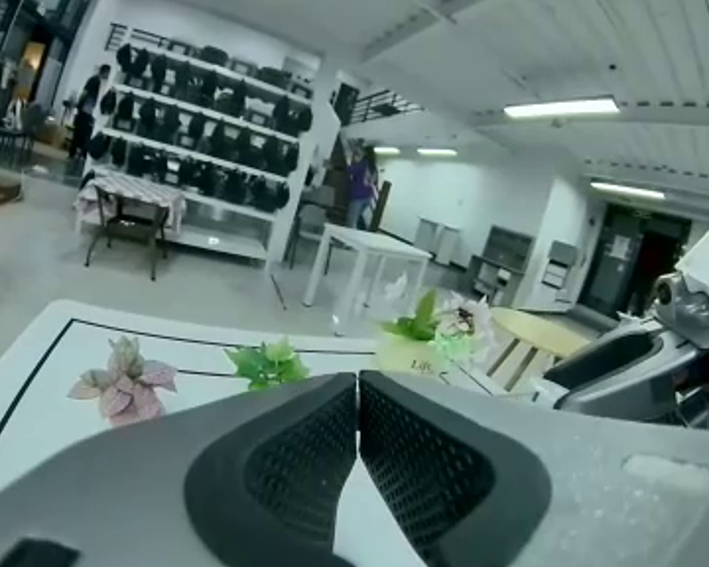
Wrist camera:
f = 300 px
Q1. The surface at (564, 182) and the surface at (385, 146): distance?
A1. 3.36 metres

Q2. I need the actual distance from the surface at (394, 87) to the surface at (152, 201), not the on-screen one.
A2. 3.22 metres

Q3. Which sits in front relative to the camera, the surface at (385, 146) or the surface at (339, 298)?
A3. The surface at (339, 298)

Q4. Report the depth value at the surface at (394, 87).
A4. 3.34 metres

Q5. please estimate depth for the surface at (190, 209)
A5. 3.34 metres

Q6. Between the surface at (190, 209) and the surface at (530, 10), what's the distance?
A6. 4.09 metres

Q7. distance camera the surface at (530, 10)
A7. 1.48 metres

Q8. the depth at the surface at (564, 182)?
A8. 4.07 metres

